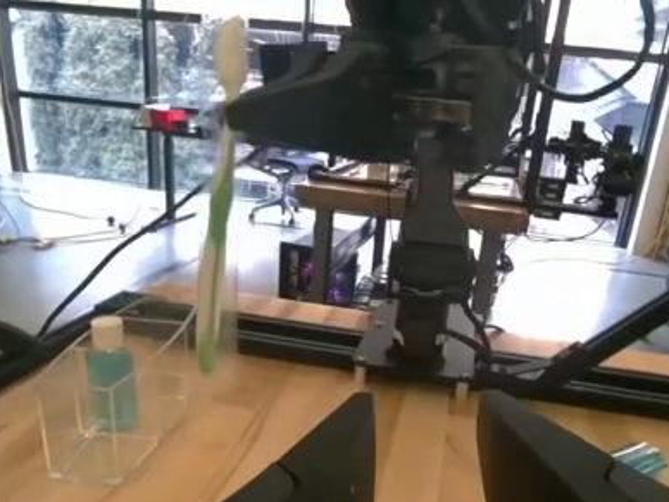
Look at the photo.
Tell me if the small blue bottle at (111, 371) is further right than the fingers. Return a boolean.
false

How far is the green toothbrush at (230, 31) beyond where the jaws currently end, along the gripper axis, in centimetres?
19.0 centimetres

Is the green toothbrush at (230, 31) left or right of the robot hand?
left

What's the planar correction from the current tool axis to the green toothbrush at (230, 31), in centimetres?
left: 8.1 centimetres / up: 9.1 centimetres

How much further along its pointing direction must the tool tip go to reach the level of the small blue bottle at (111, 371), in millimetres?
289 millimetres

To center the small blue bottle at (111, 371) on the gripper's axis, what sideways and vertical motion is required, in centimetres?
left: 21.8 centimetres / down: 13.0 centimetres

